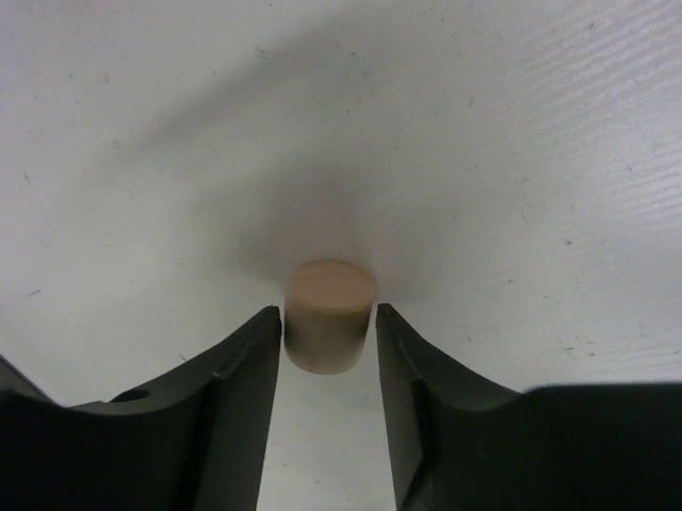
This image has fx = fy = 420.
Tell me how far into the scene point [489, 27] sits, measured from the camera. In cm, please.
10.5
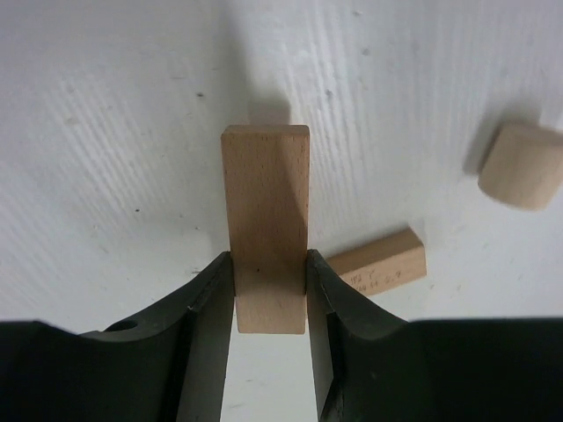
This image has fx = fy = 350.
Tell me how far into the scene point [443, 77] sits, measured from the camera. In cm, please.
13.7
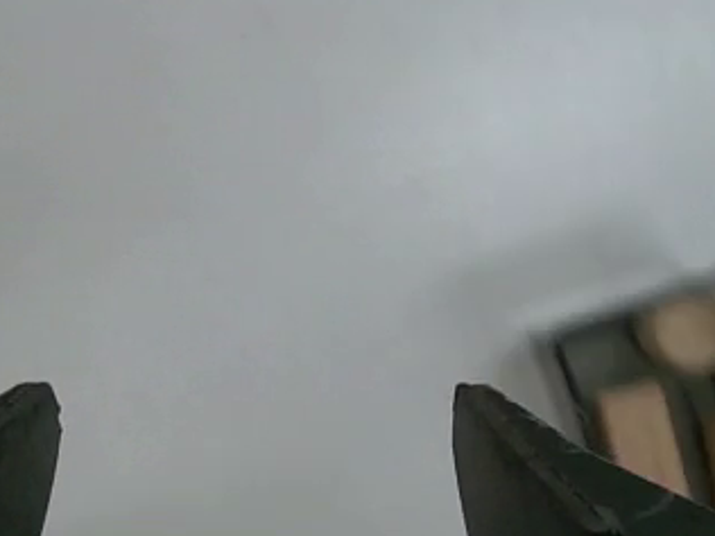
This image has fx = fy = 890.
Tell me how far into the scene point [102, 394] sits, measured from the camera. In cm, please.
39.9
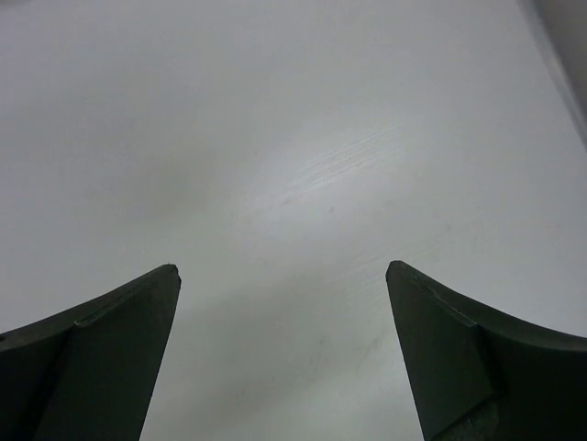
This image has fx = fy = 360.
Tell me how far into the scene point [308, 333] sits, measured from the camera. In cm, please.
36.8
